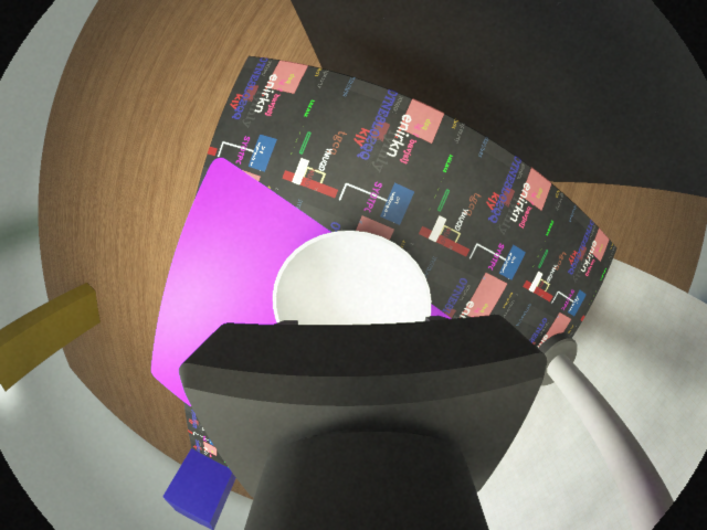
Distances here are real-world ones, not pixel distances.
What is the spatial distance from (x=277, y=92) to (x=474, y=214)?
24.8cm

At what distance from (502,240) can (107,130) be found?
2546mm

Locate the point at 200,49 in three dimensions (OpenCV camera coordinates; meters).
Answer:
(-0.963, -1.359, 0.919)

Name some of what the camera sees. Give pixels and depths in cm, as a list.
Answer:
- bowl (350, 283): 26.3 cm

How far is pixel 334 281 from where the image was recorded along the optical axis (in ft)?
0.87

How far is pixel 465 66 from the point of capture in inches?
9.48

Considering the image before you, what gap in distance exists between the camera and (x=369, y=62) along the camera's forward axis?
338 mm

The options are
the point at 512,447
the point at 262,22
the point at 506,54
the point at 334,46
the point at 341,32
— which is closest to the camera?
the point at 506,54

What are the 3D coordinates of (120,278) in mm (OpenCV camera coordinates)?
(-1953, 116, 1433)

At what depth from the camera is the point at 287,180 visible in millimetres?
241

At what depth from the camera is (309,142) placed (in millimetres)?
228

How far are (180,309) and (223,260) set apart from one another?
125mm

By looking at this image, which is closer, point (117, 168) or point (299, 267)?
point (299, 267)

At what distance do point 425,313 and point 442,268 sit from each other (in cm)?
6.0

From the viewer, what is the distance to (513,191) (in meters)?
0.23

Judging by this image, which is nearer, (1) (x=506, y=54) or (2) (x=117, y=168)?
(1) (x=506, y=54)

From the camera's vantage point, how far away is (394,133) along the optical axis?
22.0cm

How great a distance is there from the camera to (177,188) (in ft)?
3.92
